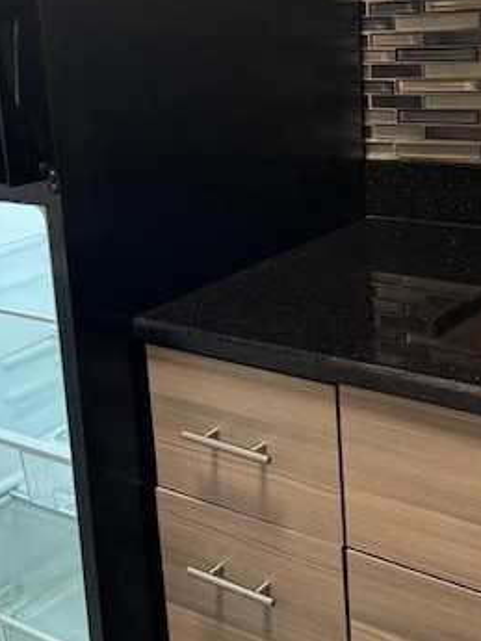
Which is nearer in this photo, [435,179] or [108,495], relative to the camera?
[108,495]

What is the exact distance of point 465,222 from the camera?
1.71 meters

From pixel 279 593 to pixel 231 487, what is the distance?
14cm

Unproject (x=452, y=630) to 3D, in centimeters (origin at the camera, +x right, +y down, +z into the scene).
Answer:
(23, 34, 125)

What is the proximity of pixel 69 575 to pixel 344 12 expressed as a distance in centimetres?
107

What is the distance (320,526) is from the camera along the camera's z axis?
4.41 ft

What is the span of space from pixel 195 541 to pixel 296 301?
13.5 inches

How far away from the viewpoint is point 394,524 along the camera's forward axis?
1.27 meters

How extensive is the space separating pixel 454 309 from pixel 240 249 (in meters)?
0.35

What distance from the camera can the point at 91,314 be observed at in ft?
4.53

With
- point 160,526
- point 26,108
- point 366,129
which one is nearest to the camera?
point 26,108

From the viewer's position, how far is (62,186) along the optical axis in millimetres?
1312

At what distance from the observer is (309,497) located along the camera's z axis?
4.40 feet

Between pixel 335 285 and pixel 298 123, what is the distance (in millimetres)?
301

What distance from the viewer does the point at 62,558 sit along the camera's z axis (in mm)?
1976

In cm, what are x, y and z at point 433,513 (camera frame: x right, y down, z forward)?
(21, 21, 123)

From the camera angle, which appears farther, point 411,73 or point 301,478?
point 411,73

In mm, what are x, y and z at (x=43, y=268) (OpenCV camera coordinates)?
(-329, -87, 1844)

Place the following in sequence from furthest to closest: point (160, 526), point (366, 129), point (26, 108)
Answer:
point (366, 129) → point (160, 526) → point (26, 108)

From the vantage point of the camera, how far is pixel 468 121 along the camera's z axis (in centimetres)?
171

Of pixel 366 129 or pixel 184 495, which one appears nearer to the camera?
pixel 184 495

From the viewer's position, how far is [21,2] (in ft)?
4.12

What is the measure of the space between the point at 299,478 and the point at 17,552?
861mm
